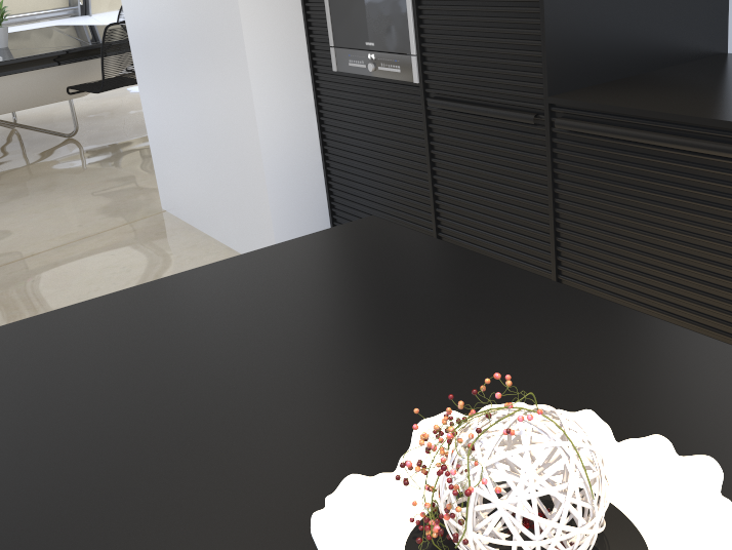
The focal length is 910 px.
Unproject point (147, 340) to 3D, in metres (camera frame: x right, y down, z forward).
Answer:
(-0.31, 0.09, 1.29)

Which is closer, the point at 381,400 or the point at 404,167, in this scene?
the point at 381,400

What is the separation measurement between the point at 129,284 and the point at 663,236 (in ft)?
8.07

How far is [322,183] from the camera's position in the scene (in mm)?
3915

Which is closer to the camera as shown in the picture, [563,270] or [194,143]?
[563,270]

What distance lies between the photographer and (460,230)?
318 cm

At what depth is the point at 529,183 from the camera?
9.13 feet

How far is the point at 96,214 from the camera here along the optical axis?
5.16 metres

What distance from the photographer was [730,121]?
2.09m

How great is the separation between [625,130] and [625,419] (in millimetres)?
1570

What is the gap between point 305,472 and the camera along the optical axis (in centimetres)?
93

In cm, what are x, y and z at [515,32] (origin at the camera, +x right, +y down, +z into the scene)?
(44, -71, 264)

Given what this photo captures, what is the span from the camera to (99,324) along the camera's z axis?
53.5 inches

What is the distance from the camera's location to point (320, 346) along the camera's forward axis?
1.20 m

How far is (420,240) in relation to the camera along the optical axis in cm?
155

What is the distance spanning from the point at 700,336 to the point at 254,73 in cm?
279

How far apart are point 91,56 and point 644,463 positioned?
21.4ft

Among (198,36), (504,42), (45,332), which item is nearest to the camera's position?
(45,332)

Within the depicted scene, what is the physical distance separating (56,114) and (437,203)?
6.37 metres

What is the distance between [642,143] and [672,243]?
28cm

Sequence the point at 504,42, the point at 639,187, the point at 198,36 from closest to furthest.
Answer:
the point at 639,187 < the point at 504,42 < the point at 198,36

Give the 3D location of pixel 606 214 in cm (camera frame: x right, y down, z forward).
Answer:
(68, -17, 254)

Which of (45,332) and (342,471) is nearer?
(342,471)
